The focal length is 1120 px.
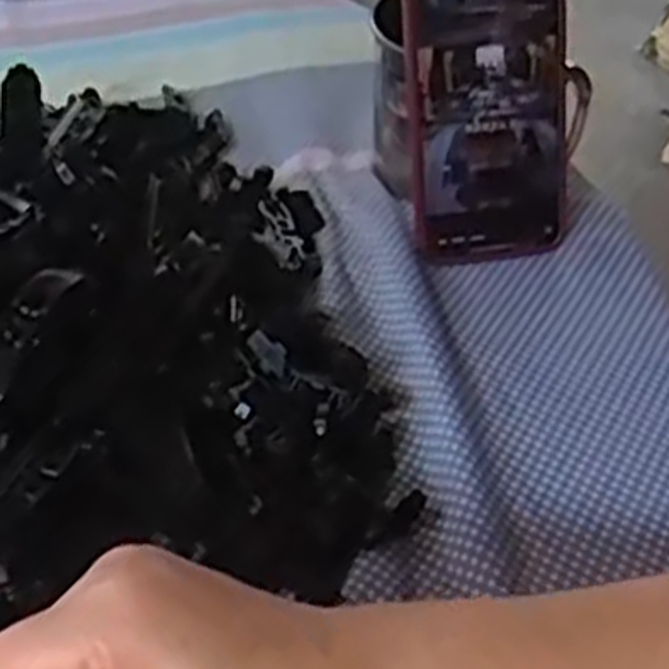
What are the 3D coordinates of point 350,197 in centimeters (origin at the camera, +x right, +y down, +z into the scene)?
(0.9, -7.3, 60.8)

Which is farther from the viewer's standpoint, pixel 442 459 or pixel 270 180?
pixel 270 180

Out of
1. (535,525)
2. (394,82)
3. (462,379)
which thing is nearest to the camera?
(535,525)

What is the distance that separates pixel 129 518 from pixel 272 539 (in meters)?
0.052

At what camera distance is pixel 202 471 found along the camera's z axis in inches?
16.70

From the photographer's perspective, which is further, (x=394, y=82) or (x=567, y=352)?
(x=394, y=82)

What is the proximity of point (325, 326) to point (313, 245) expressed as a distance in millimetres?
69

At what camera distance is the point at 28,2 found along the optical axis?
805 mm

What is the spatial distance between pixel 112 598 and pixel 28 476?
0.496 feet

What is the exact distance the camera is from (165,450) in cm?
42.4

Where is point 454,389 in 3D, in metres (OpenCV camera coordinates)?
(0.052, 0.024, 0.483)

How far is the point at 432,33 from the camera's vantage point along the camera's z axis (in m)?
0.533

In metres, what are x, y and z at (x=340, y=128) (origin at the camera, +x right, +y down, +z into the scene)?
(0.004, -0.120, 0.665)

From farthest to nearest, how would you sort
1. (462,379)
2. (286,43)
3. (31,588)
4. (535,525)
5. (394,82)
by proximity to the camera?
1. (286,43)
2. (394,82)
3. (462,379)
4. (535,525)
5. (31,588)

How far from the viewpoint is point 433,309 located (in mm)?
525

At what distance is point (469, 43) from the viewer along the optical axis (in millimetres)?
535

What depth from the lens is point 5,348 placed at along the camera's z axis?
0.421 m

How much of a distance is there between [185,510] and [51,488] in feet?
0.157

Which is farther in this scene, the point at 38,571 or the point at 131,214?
the point at 131,214

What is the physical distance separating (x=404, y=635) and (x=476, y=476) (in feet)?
0.539

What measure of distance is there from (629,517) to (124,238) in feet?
0.820

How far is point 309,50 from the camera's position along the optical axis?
73.1 cm

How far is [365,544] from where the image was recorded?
417 millimetres
